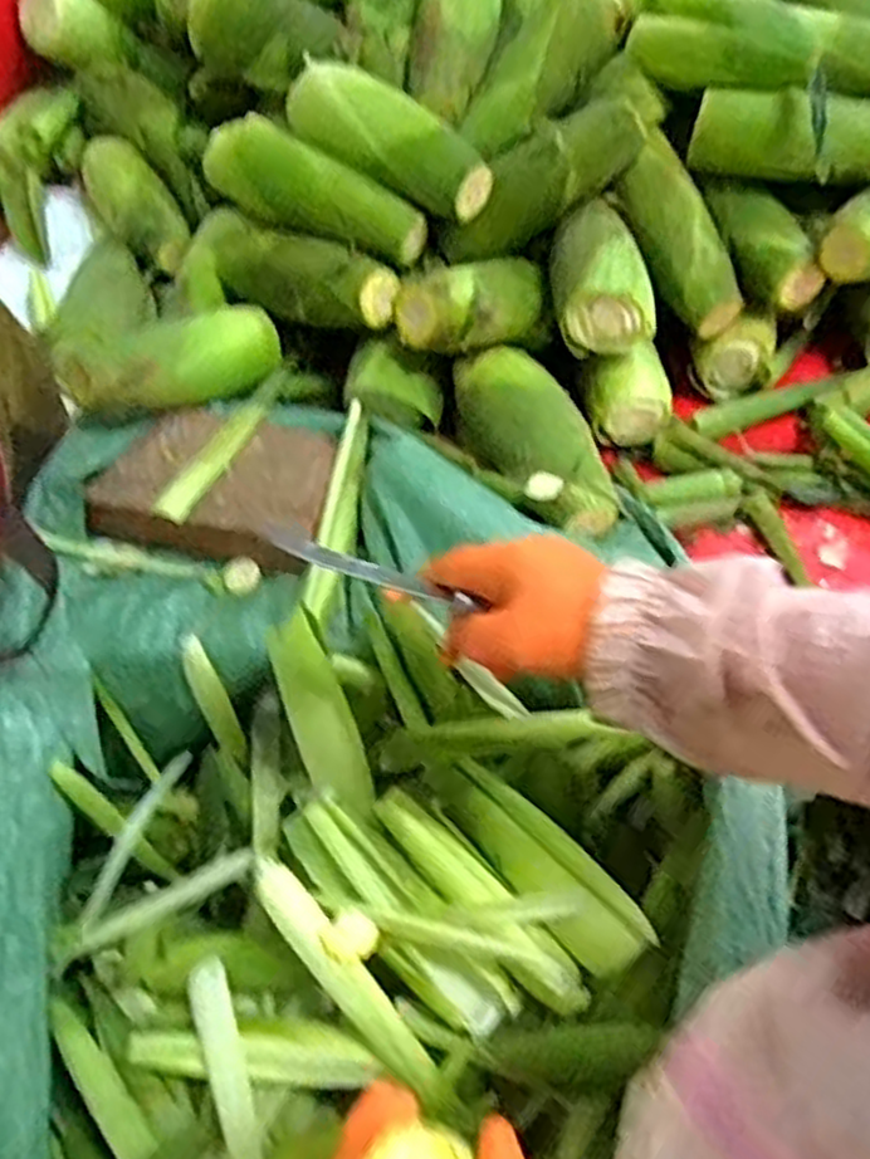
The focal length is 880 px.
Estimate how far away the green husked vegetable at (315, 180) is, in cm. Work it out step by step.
Opposite edges: (209, 138), (416, 260)
Real size ≈ 20.8 cm
Apparent size = √((416 − 209)² + (260 − 138)²) = 240 px
Depth = focal length × real size / apparent size = 880 × 20.8 / 240 = 76.3 cm
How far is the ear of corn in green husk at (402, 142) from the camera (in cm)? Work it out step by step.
Opposite edges: (293, 82), (489, 198)
Real size ≈ 19.3 cm
Apparent size = √((489 − 293)² + (198 − 82)²) = 228 px
Depth = focal length × real size / apparent size = 880 × 19.3 / 228 = 74.5 cm
